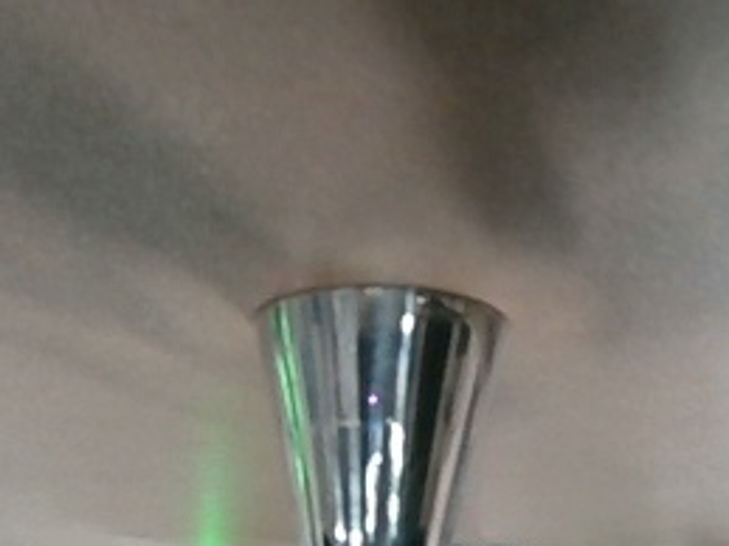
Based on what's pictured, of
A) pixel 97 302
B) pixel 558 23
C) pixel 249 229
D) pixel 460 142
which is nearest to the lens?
pixel 558 23

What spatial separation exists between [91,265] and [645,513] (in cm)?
31.0

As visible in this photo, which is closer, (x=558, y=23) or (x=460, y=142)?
(x=558, y=23)

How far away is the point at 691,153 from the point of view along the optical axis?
0.111 m

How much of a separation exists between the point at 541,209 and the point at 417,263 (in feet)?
0.079

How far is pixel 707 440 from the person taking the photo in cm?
26.2

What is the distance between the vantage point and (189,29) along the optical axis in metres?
0.092

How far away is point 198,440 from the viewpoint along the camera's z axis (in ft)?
0.907

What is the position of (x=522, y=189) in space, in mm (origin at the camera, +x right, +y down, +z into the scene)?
(18, -9, 122)

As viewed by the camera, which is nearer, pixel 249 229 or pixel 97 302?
pixel 249 229

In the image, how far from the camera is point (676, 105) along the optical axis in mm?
101

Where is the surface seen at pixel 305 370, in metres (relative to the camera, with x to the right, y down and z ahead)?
(-0.009, 0.014, 0.165)

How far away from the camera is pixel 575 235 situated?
135mm

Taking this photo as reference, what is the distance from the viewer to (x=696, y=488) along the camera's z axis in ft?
1.122

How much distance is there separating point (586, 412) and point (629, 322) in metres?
0.071

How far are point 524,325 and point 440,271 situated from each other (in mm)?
29

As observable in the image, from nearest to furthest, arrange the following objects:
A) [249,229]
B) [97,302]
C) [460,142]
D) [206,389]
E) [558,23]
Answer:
1. [558,23]
2. [460,142]
3. [249,229]
4. [97,302]
5. [206,389]

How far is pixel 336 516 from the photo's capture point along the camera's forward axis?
16.2 centimetres

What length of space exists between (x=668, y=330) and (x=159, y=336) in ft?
0.276

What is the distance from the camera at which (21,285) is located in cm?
16.0

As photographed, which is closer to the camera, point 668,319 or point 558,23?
point 558,23

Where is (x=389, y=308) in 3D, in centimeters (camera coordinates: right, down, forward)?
(0.4, 0.5, 15.8)
